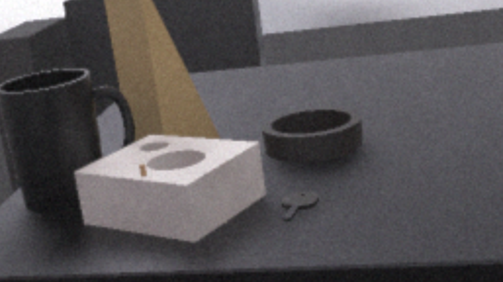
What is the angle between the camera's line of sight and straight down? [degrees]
73
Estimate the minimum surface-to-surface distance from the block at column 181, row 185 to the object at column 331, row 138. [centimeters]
7.6
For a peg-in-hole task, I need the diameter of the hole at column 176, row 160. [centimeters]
4.8
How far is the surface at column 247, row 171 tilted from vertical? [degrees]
0
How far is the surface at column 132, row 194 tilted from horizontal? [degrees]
90
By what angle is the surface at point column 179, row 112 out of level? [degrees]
90
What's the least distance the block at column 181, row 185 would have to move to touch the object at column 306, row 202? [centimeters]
2.3
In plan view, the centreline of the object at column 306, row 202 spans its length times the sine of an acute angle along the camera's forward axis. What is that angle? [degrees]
71
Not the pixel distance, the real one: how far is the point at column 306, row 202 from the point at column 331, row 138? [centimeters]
11.5
